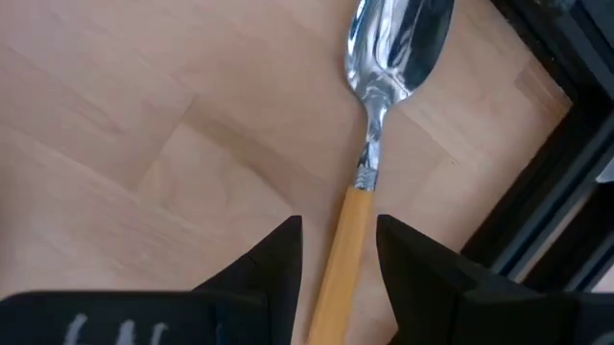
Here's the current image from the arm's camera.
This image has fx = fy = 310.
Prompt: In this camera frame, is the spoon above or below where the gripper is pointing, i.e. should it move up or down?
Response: Needs to go up.

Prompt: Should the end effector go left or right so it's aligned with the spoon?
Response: Right, no doubt.

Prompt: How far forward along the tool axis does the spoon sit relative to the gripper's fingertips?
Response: Around 0.045 m to go.

